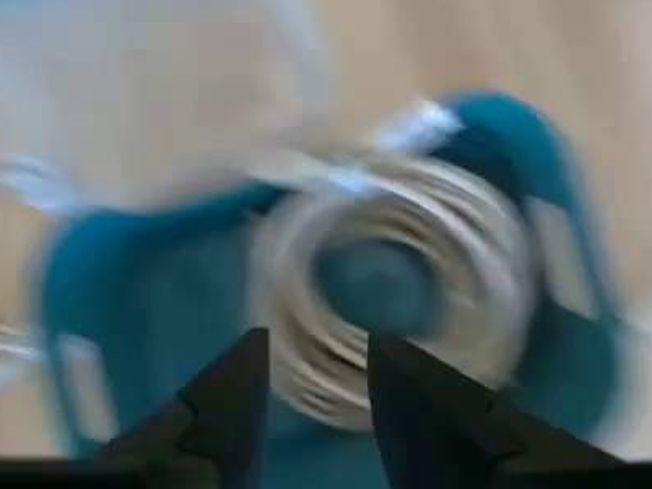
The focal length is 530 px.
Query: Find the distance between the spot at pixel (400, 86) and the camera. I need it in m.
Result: The depth is 0.380m.
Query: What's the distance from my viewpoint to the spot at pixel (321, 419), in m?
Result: Its depth is about 0.333m.
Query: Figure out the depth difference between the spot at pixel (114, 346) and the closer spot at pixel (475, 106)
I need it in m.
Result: 0.068m farther.
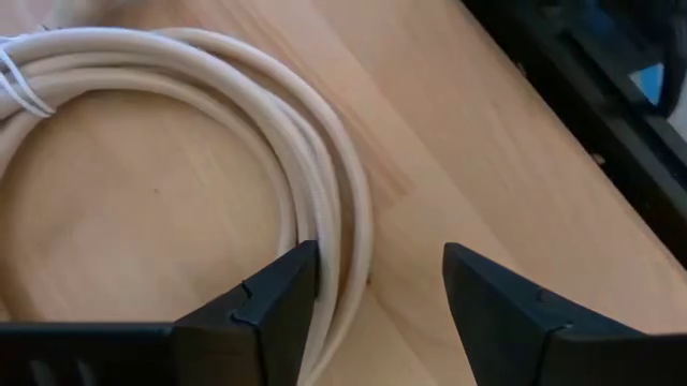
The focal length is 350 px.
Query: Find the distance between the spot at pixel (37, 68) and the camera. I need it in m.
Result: The depth is 0.112m.
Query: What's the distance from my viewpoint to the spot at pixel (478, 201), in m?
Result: Its depth is about 0.124m.
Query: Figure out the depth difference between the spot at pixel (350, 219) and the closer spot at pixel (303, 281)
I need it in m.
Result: 0.036m farther.
